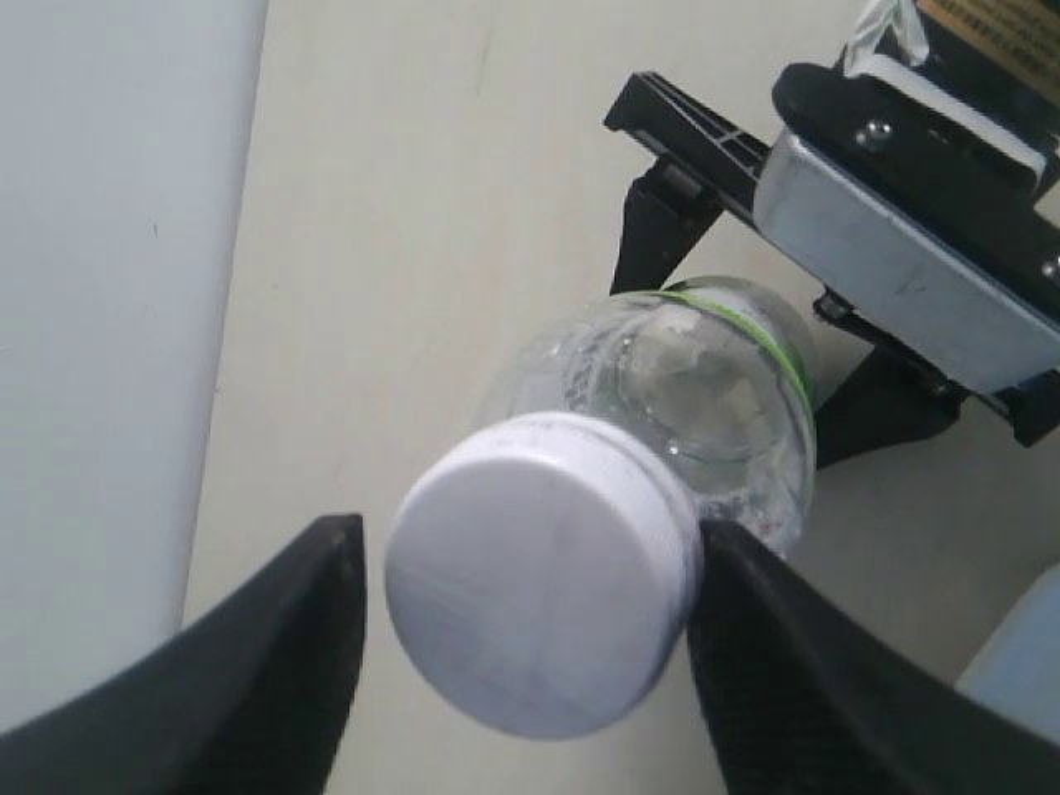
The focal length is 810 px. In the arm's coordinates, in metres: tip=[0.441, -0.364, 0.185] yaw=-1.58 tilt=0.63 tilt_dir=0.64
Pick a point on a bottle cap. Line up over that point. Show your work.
Bottle cap: pixel (547, 616)
Spot straight below the gripper: (537, 578)
Error right in the picture ≈ 0.008 m
Error up in the picture ≈ -0.002 m
Picture right, in the arm's axes = (cos(yaw), sin(yaw)) = (cos(-1.58), sin(-1.58)) = (-0.009, -1.000)
Picture up, in the arm's axes = (-sin(yaw), cos(yaw)) = (1.000, -0.009)
Move = error right · picture right + error up · picture up = 0.008 · (-0.009, -1.000) + (-0.002) · (1.000, -0.009) = (-0.002, -0.008) m
New position = tip + move = (0.441, -0.364) + (-0.002, -0.008) = (0.439, -0.372) m
Length of the move = √((-0.002)² + (-0.008)²) = 0.008 m
Already lined up (within 0.02 m)? 0.008 < 0.02, so yes
